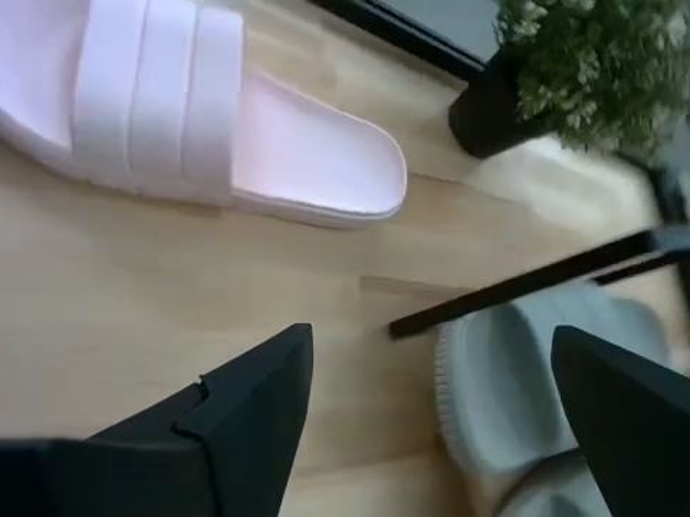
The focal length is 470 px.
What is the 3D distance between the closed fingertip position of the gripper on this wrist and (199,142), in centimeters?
17.8

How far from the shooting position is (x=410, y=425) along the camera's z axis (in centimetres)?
30.6

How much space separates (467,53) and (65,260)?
0.390 m

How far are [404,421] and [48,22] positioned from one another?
0.296m

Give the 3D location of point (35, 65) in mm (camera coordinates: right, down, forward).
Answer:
(-140, -88, 227)

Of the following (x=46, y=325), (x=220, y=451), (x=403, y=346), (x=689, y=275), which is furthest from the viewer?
(x=689, y=275)

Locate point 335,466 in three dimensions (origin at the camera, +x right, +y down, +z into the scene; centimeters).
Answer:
(-0.5, 12.1, 27.2)

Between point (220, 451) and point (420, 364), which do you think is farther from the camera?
point (420, 364)

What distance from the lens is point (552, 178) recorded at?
50.8 centimetres

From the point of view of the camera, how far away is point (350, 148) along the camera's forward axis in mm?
313

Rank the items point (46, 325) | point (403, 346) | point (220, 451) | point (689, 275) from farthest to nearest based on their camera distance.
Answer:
point (689, 275), point (403, 346), point (46, 325), point (220, 451)

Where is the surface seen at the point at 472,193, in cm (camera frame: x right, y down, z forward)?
(11.8, -6.0, 42.0)

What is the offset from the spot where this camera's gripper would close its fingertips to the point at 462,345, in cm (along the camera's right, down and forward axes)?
(4.4, 2.8, 14.7)

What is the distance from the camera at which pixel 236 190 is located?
0.271 m

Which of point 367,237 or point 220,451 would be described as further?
point 367,237

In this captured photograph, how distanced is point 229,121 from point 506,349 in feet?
0.652

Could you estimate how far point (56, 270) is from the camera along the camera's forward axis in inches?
9.23

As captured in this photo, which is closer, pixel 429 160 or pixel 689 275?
pixel 429 160

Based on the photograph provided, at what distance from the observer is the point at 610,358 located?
0.080m

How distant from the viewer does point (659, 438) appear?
2.55 inches

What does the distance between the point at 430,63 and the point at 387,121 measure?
10.7 centimetres

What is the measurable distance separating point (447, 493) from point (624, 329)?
0.617 feet

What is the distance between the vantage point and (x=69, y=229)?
0.798ft

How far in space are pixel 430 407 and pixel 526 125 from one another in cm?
24.0

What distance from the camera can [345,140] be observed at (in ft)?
1.033

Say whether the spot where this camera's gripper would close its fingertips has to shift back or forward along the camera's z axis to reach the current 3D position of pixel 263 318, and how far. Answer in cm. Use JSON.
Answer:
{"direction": "forward", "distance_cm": 17.2}

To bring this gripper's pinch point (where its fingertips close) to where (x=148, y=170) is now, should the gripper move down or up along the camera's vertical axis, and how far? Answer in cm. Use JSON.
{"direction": "up", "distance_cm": 6.5}
